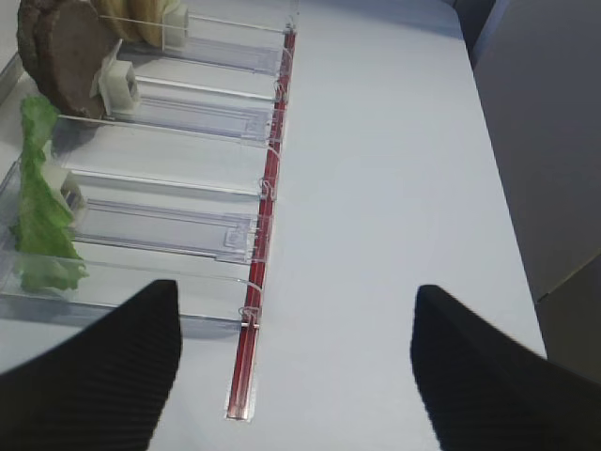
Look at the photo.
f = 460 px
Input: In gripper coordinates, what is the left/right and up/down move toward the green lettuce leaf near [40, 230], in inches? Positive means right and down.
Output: -5.6, 1.4
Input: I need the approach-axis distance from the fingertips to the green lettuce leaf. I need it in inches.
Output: 5.1
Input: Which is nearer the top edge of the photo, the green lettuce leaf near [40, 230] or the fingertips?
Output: the green lettuce leaf near [40, 230]
